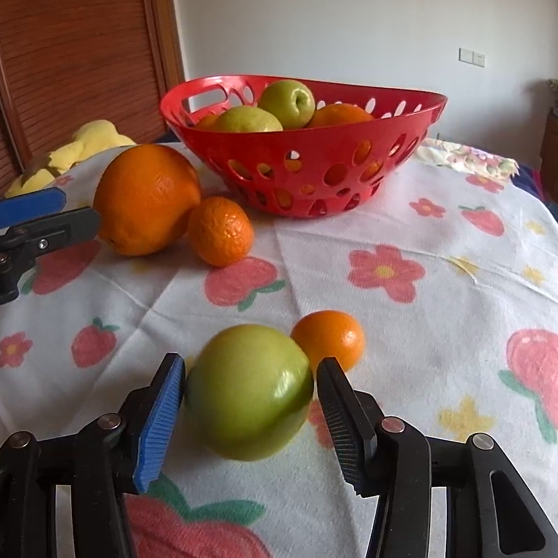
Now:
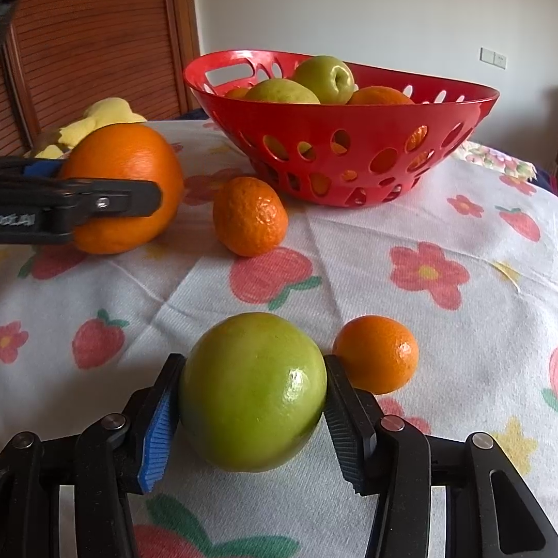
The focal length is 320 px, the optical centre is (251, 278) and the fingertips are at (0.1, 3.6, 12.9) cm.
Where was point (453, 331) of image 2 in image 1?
[406, 322]
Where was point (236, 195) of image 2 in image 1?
[207, 214]
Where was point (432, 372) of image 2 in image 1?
[384, 357]
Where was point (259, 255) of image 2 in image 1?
[230, 264]
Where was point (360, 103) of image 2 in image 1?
[314, 125]
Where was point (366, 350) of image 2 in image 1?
[314, 339]
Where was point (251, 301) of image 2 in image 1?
[224, 304]
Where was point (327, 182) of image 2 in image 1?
[289, 196]
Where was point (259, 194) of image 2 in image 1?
[226, 211]
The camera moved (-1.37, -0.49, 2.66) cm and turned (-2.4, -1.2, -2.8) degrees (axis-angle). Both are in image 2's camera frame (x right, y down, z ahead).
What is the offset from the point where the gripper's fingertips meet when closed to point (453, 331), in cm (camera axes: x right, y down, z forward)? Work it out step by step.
Match in image 1: (406, 322)
Lens distortion: too large to triangulate
Depth ≈ 14.1 cm
Right of the camera ≈ 10.6 cm
Down from the camera ≈ 2.8 cm
From the fingertips = (right, down, depth) - fingertips = (10.6, 2.8, 14.1) - (0.1, 3.6, 12.9) = (10.5, -0.8, 1.2) cm
If I closed now, would that point be between the fingertips? no
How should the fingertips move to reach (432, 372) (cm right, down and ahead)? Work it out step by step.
Match in image 1: (384, 357)
Lens distortion: too large to triangulate
Depth ≈ 12.7 cm
Right of the camera ≈ 8.4 cm
Down from the camera ≈ 4.4 cm
From the fingertips = (right, down, depth) - fingertips = (8.4, 4.4, 12.7) - (0.1, 3.6, 12.9) = (8.3, 0.8, -0.2) cm
If I closed now, would that point be between the fingertips? no
